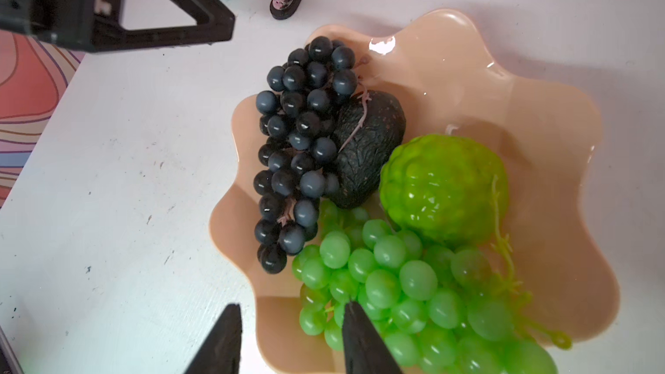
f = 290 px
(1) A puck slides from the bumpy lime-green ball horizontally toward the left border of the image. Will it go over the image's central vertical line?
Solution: yes
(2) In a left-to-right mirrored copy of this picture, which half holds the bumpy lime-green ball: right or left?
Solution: left
